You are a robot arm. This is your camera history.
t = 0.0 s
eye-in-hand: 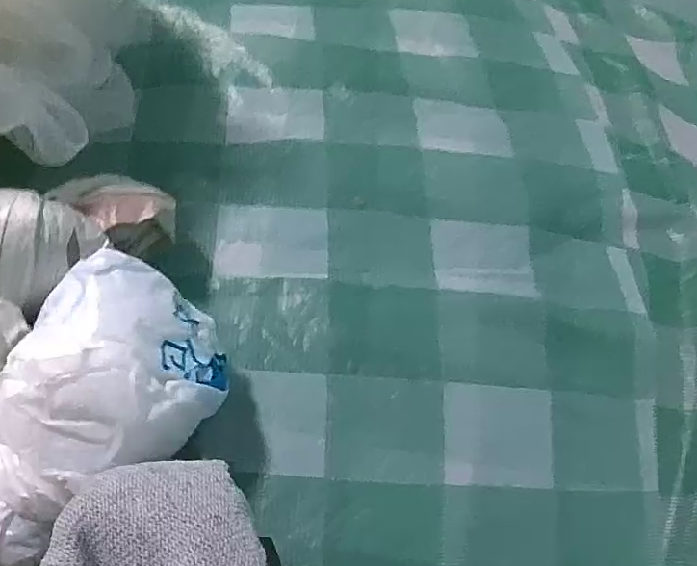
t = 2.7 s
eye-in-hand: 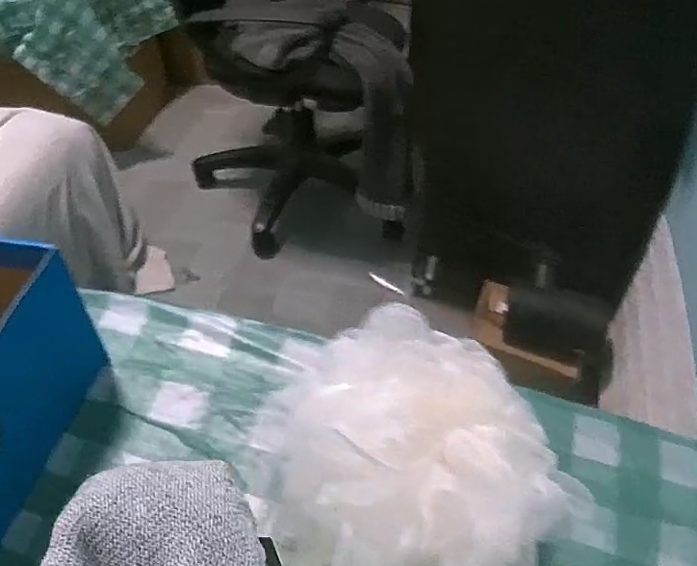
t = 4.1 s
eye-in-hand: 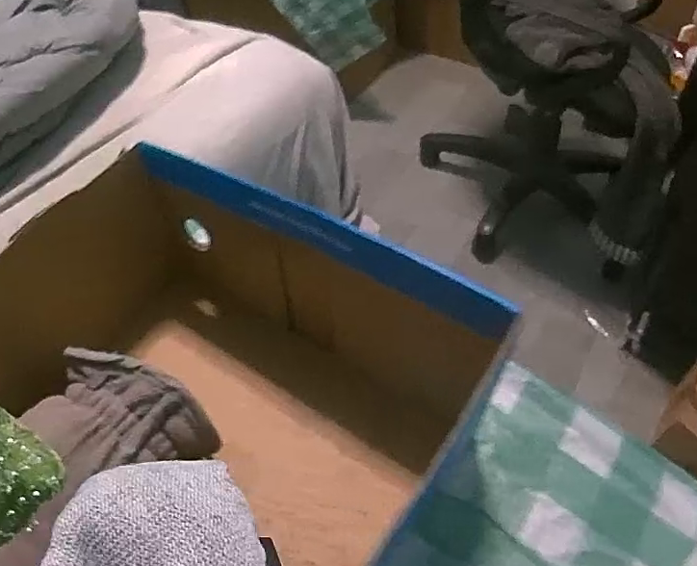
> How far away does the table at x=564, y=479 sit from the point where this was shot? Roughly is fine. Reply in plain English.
The distance from the camera to the table at x=564, y=479 is 0.30 m.
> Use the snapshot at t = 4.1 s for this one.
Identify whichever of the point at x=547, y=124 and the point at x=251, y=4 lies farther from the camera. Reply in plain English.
Of the point at x=547, y=124 and the point at x=251, y=4, the camera is farther from the point at x=251, y=4.
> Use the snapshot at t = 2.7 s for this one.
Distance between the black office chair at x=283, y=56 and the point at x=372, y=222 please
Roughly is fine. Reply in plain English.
The black office chair at x=283, y=56 and the point at x=372, y=222 sit about 0.54 m from each other.
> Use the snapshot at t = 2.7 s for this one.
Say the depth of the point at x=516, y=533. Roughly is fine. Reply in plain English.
The camera sees the point at x=516, y=533 at a depth of 0.20 m.
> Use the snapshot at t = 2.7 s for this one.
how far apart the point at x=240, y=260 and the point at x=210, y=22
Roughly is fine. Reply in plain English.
The 3D distance between the point at x=240, y=260 and the point at x=210, y=22 comes to 0.58 m.
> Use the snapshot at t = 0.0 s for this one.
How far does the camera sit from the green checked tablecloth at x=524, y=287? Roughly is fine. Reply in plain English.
The estimated depth of the green checked tablecloth at x=524, y=287 from the camera is 0.19 m.
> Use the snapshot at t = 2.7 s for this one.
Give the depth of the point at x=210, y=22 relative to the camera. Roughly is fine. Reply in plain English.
The point at x=210, y=22 sits 1.18 m from the camera.
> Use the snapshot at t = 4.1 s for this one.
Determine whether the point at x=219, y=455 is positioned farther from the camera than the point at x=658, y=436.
No.
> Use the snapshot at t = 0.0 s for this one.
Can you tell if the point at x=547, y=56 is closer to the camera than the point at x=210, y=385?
No.
